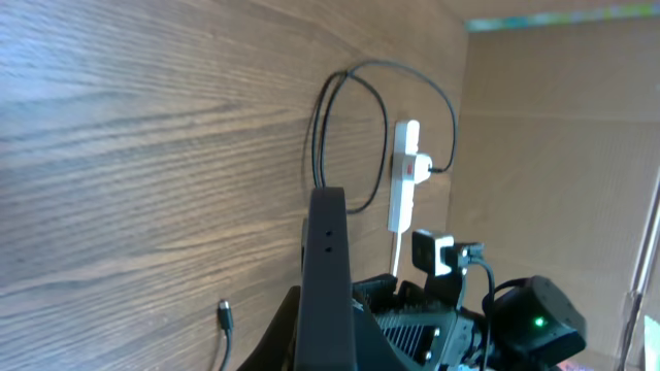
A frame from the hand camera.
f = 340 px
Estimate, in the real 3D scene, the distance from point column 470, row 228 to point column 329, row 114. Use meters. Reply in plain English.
distance from point column 470, row 228 to point column 329, row 114 is roughly 0.665 m
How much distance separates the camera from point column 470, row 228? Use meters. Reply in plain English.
The estimated depth of point column 470, row 228 from the camera is 0.927 m.
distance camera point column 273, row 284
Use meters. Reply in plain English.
The depth of point column 273, row 284 is 0.395 m.
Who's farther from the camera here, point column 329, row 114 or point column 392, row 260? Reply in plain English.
Depth comparison of point column 329, row 114 and point column 392, row 260: the farther is point column 392, row 260.
